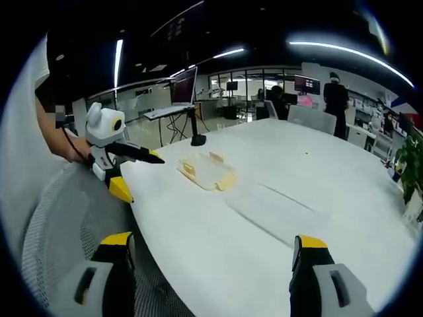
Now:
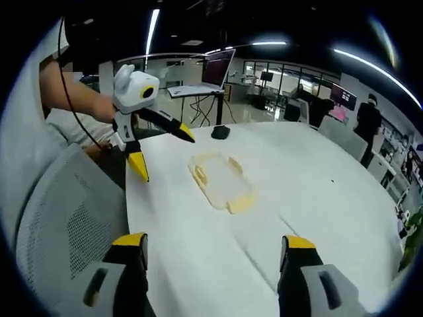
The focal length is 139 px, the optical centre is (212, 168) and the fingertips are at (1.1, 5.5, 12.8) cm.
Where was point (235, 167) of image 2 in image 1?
[217, 159]
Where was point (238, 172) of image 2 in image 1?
[220, 161]
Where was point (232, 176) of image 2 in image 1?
[216, 166]
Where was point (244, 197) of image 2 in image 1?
[229, 178]
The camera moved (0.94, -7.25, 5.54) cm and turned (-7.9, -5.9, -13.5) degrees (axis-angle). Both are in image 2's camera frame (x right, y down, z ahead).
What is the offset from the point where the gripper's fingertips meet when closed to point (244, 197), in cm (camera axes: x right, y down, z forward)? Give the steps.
Match in image 1: (229, 178)
Lens distortion: small
With the camera's turn undone = (229, 178) rotated by (7.9, 5.9, 13.5) degrees = (243, 164)
Parallax in y = 164 - 197 = -33 px
Pixels from centre = 164 - 168 = -4 px
Depth = (focal length * move down - pixels from centre * move ahead) / parallax = (139 * (-7.25) - (-4) * 5.54) / (-33) = (-1007.75 - (-22.16)) / (-33) = -985.59 / (-33) = 29.9 cm
Right of the camera ~ 7.2 cm
Down from the camera ~ 6.5 cm
From the fingertips = (right, down, depth) - fingertips = (7.2, 6.5, 29.9) - (1.1, 5.5, 12.8) = (6.1, 1.0, 17.1) cm
Is that point where the fingertips would close? no
